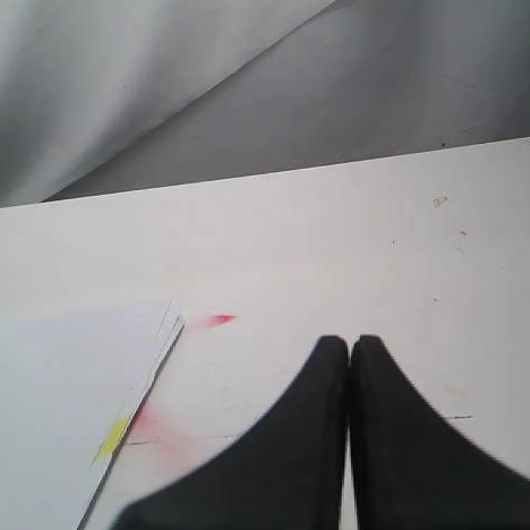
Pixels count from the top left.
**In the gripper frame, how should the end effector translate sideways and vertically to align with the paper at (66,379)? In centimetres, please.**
The gripper should go 20.3 centimeters left and 16.4 centimeters down.

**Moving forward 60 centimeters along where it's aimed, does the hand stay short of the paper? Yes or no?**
No.

